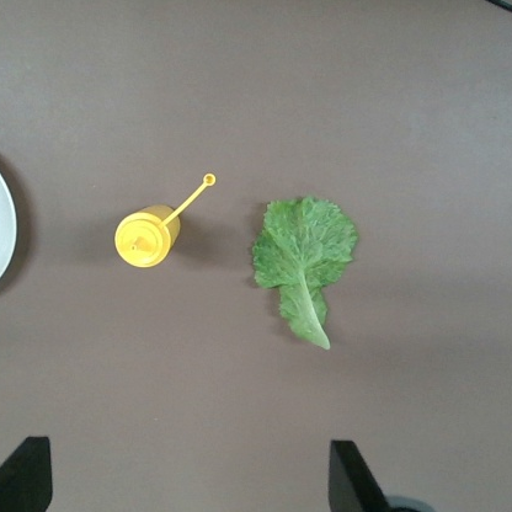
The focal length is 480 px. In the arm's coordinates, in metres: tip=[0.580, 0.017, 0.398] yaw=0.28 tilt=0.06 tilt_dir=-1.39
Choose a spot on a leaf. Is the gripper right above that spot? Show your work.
Leaf: pixel (303, 248)
Going straight down, the gripper lands at: (214, 268)
Error right in the picture ≈ 0.099 m
Error up in the picture ≈ 0.026 m
Picture right, in the arm's axes = (cos(yaw), sin(yaw)) = (cos(0.28), sin(0.28)) = (0.961, 0.276)
Picture up, in the arm's axes = (-sin(yaw), cos(yaw)) = (-0.276, 0.961)
Move = error right × picture right + error up × picture up = 0.099 × (0.961, 0.276) + 0.026 × (-0.276, 0.961) = (0.088, 0.052) m
New position = tip + move = (0.580, 0.017) + (0.088, 0.052) = (0.668, 0.069) m
Distance to move = √(0.088² + 0.052²) = 0.102 m
Lined up (within 0.02 m)? 0.102 ≥ 0.02, so no
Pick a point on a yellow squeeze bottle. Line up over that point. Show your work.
Yellow squeeze bottle: pixel (147, 233)
Going straight down, the gripper lands at: (214, 268)
Error right in the picture ≈ -0.053 m
Error up in the picture ≈ 0.056 m
Picture right, in the arm's axes = (cos(yaw), sin(yaw)) = (cos(0.28), sin(0.28)) = (0.961, 0.276)
Picture up, in the arm's axes = (-sin(yaw), cos(yaw)) = (-0.276, 0.961)
Move = error right × picture right + error up × picture up = -0.053 × (0.961, 0.276) + 0.056 × (-0.276, 0.961) = (-0.066, 0.039) m
New position = tip + move = (0.580, 0.017) + (-0.066, 0.039) = (0.514, 0.056) m
Distance to move = √((-0.066)² + 0.039²) = 0.077 m
Lined up already (within 0.02 m)? 0.077 ≥ 0.02, so no
